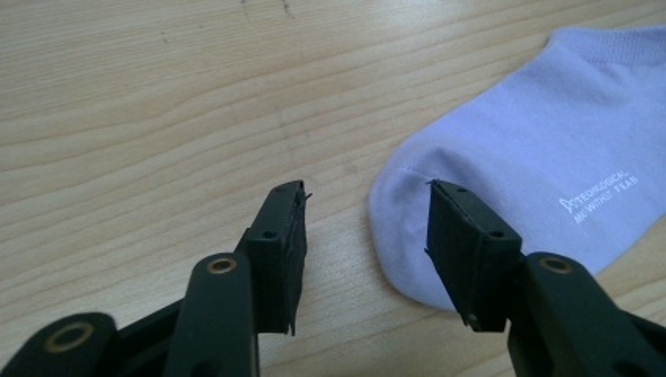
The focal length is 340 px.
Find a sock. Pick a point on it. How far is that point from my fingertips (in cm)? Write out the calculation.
Where the fingertips would meet: at (362, 211), depth ~ 11.4 cm
Sock: at (552, 145), depth ~ 14.3 cm
Ahead = object depth - fingertip depth = 14.3 - 11.4 = 2.9 cm
Right of the fingertips ~ 8.3 cm
Down from the fingertips ~ -2.6 cm
Straight-line distance = sqrt(ahead**2 + right**2 + down**2) = sqrt(2.9**2 + 8.3**2 + (-2.6)**2) = 9.2 cm
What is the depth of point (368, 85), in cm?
15.8
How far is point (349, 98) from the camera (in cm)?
15.5
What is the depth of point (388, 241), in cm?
11.8
